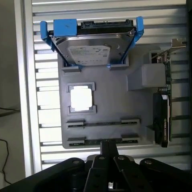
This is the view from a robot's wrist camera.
the square processor located at 81,99 camera depth: 31.6 cm.
nearer item, the grey holder located at 116,100 vs the upright green expansion card located at 164,120: The upright green expansion card.
additional distance the spot at pixel 145,10 beyond the spot at pixel 170,93: 8.6 cm.
depth at the spot at pixel 50,101: 33.8 cm.
depth order the spot at pixel 133,84 vs the spot at pixel 109,28 - farther: The spot at pixel 133,84.
